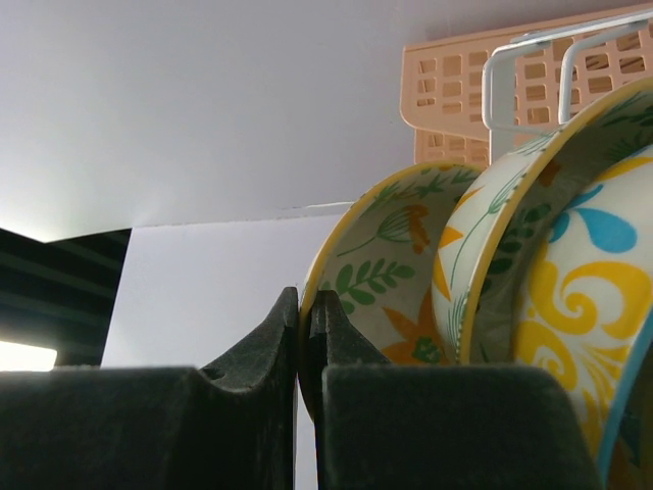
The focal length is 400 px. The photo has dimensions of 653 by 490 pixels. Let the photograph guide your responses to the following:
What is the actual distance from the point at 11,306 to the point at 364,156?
1.991m

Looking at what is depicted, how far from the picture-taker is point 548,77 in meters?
0.299

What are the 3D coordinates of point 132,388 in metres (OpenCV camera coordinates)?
(-0.016, 0.012, 0.033)

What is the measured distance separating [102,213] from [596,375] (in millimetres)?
890

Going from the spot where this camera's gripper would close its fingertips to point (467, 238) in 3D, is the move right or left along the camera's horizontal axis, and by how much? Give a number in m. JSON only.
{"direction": "right", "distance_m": 0.043}

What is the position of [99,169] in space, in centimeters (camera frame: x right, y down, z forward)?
(-36.1, -12.1, 62.9)

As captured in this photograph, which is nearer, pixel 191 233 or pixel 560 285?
pixel 560 285

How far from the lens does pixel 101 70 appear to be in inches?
16.91

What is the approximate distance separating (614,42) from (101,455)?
383 mm

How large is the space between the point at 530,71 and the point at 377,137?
22.0 centimetres

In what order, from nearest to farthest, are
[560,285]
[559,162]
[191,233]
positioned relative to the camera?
1. [560,285]
2. [559,162]
3. [191,233]

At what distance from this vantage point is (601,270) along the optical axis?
0.071m

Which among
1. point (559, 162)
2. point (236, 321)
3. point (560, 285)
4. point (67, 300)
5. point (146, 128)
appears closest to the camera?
point (560, 285)

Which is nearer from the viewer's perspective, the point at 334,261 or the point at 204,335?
the point at 334,261

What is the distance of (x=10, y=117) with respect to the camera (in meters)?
0.515

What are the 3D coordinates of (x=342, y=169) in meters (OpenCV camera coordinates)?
(0.020, -0.111, 0.584)

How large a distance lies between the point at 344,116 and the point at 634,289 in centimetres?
44.0

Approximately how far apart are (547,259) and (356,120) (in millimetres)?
418

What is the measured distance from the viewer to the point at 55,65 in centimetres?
42.7

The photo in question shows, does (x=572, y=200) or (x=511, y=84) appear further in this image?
(x=511, y=84)

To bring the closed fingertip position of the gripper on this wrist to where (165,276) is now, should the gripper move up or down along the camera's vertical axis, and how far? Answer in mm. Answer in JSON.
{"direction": "down", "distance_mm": 40}

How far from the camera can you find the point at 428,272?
0.183 metres

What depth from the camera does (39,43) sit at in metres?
0.402

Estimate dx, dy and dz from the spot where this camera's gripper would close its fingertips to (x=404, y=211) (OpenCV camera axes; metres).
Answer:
(0.039, -0.033, 0.022)

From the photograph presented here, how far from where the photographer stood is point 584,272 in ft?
0.247

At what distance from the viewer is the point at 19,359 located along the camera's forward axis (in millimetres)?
1857

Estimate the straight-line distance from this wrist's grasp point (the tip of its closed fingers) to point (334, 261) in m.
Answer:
0.020
